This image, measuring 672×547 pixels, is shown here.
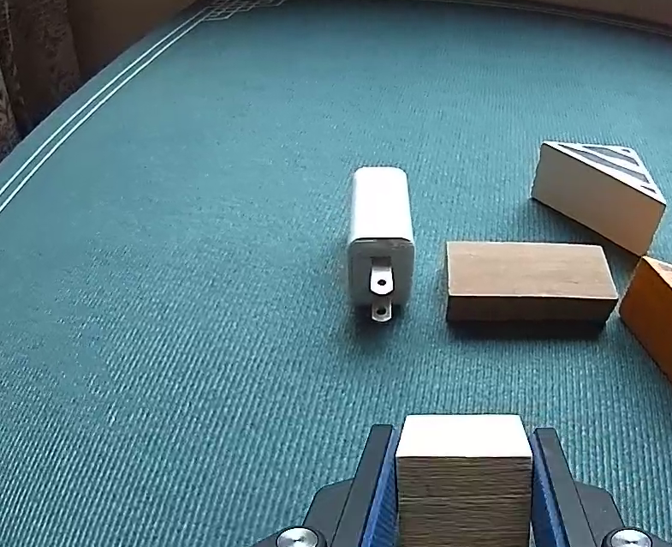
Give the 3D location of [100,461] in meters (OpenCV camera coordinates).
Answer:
(-0.079, 0.057, 0.151)

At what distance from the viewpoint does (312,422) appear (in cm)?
15.7

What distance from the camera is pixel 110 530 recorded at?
0.134 m

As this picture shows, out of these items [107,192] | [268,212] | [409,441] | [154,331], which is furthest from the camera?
[107,192]

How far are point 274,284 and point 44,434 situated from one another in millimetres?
104

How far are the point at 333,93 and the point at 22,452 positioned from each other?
25.8 cm

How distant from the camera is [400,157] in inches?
10.20

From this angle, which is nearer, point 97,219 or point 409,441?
point 409,441

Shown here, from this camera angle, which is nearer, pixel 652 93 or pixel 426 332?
pixel 426 332

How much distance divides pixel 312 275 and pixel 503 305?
0.073 m

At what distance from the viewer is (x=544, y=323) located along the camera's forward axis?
17.5 cm

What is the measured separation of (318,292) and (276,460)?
68mm

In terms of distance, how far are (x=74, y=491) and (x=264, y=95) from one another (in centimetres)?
25.7

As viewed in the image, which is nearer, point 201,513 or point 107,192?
point 201,513

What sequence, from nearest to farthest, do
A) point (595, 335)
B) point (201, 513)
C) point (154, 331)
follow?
point (201, 513) → point (595, 335) → point (154, 331)

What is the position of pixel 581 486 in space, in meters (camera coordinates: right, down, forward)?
(0.046, 0.041, 0.088)

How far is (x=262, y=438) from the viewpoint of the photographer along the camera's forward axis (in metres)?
0.154

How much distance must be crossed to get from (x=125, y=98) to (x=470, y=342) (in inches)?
12.07

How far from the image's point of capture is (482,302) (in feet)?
0.561

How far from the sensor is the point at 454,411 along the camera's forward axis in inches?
6.05

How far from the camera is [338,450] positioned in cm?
14.8

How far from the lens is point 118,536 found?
13.3cm

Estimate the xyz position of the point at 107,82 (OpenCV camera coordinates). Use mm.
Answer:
(-189, -149, 375)
